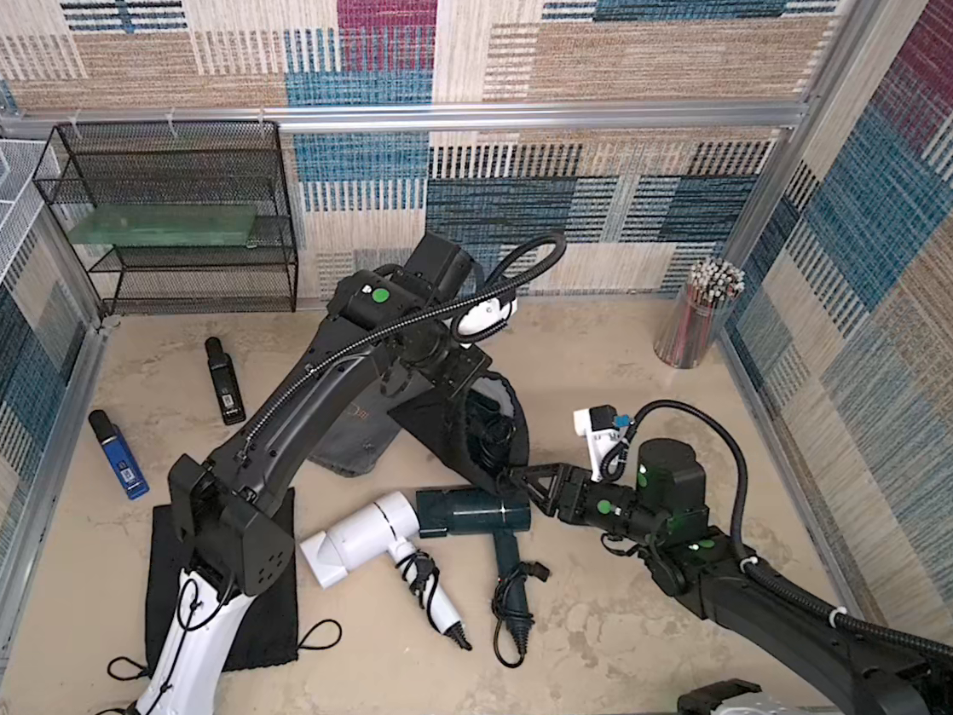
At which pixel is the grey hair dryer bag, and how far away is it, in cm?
(352, 442), 102.8 cm
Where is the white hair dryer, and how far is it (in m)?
(359, 532), 0.891 m
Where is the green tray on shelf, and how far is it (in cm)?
(173, 225), 108.5 cm
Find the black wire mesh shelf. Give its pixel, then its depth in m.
(160, 216), 1.089 m
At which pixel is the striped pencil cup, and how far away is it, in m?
(685, 339), 1.080 m
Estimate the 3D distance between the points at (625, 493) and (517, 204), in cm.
56.9
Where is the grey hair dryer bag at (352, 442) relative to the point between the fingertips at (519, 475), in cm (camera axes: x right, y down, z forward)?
-22.6, -2.0, 18.4
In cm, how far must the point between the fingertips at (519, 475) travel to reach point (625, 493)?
14.3
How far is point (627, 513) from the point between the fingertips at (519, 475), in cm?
15.3
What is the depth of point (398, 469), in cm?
100.6
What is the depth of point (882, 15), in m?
0.840
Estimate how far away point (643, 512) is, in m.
0.718
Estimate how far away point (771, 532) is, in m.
0.943
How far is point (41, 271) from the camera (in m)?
1.102
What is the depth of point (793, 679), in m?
0.532
